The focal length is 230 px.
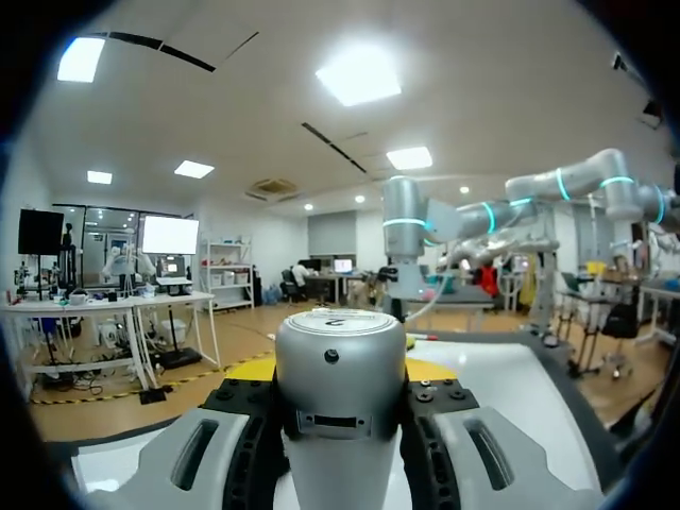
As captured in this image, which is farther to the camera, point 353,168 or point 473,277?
point 473,277

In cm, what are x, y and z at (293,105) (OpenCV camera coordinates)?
(-53.8, -164.1, 189.5)

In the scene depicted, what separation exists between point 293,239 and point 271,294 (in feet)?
5.143

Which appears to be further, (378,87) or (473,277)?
(473,277)

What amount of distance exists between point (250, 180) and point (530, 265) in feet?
18.405

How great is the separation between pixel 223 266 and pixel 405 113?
13.911ft

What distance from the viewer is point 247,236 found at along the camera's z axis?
4927 millimetres

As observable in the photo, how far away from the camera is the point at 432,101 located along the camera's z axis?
1752mm

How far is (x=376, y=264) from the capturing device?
5.173m

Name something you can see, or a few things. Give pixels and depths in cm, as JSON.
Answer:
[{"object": "probe", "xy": [340, 344], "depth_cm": 6.9}]

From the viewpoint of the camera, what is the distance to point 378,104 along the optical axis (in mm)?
1916

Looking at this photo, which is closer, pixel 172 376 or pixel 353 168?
pixel 172 376

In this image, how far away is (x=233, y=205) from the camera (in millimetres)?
4673

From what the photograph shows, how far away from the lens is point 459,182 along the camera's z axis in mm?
3617

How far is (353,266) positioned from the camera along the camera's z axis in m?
5.335

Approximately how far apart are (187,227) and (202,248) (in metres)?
2.671

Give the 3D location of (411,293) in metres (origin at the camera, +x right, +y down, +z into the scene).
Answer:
(0.147, 0.069, 0.481)

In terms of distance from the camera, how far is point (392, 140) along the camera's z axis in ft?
8.694
